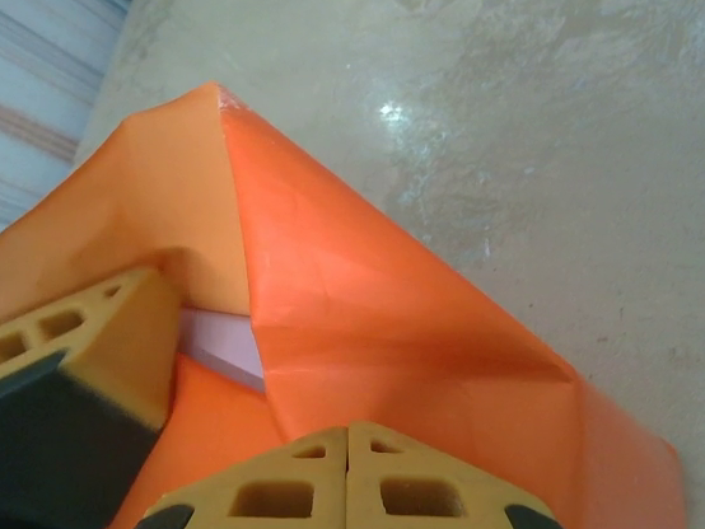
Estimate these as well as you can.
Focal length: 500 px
**What is the true 3D distance from the surface at (15, 338) to the folded paper at (377, 310)? Tell me briefly.**
8.7 centimetres

**Which object, the folded paper at (377, 310) or the surface at (213, 410), has more distance to the camera? Tell me briefly.**
The surface at (213, 410), I'd say.

**When you look at this photo, can you tell me which of the two, the surface at (163, 380) or the surface at (486, 357), is positioned farther away from the camera that took it? Tell me briefly.**
The surface at (163, 380), I'd say.

**Please tell me the depth of the surface at (201, 158) as seen from the camera. Tell me briefly.**
Somewhere near 10.6 centimetres.

**How much is the distance from the surface at (163, 380) to the surface at (583, 329)? Tell me briefly.**
roughly 18.0 centimetres

**Is the surface at (368, 401) or the surface at (15, 338) the nearer one? Tell me briefly.**
The surface at (368, 401) is closer.

**What is the distance between the surface at (486, 357) and the surface at (201, 158), measured point to point? Tell me briefly.**
~7.1 centimetres

**the depth at the surface at (583, 329)? Tell me briefly.**
Roughly 22.3 centimetres.

